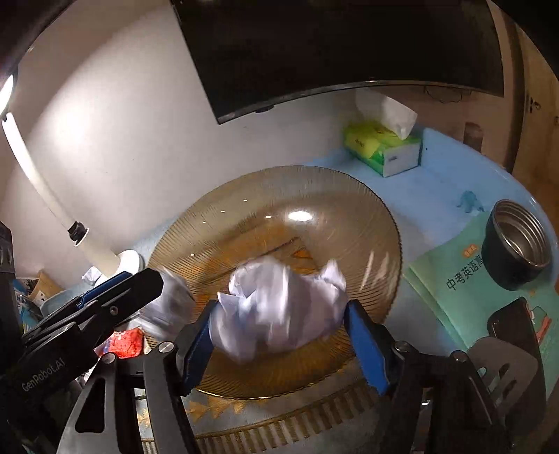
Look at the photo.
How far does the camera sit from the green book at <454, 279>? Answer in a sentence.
I'd say 17.6 cm.
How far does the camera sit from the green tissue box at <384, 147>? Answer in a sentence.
I'd say 30.1 cm.
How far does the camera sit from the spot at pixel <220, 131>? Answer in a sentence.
I'd say 32.8 cm.
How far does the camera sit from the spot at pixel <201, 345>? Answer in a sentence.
I'd say 8.4 cm.
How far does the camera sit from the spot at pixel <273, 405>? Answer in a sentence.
I'd say 16.3 cm.
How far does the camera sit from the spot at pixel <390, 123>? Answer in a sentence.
I'd say 29.6 cm.
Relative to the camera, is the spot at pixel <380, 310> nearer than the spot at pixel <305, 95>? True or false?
True
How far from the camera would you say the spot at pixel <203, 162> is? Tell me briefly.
Looks like 35.4 cm.
